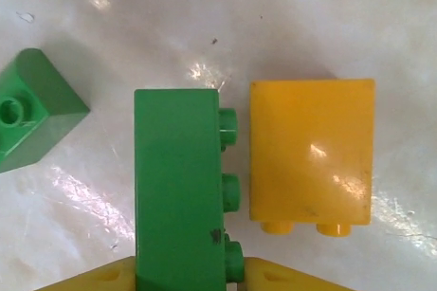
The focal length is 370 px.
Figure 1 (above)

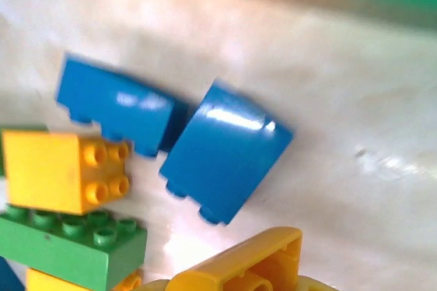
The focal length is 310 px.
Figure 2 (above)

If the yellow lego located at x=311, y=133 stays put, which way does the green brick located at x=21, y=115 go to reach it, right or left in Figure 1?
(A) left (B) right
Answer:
B
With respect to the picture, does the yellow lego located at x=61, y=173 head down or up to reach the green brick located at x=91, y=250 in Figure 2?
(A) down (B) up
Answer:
A
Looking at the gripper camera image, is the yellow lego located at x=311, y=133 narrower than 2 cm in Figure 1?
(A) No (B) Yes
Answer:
A
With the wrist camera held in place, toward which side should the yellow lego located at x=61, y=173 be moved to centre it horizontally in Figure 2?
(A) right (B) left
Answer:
A
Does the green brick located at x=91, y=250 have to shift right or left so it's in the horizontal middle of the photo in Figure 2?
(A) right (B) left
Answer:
A
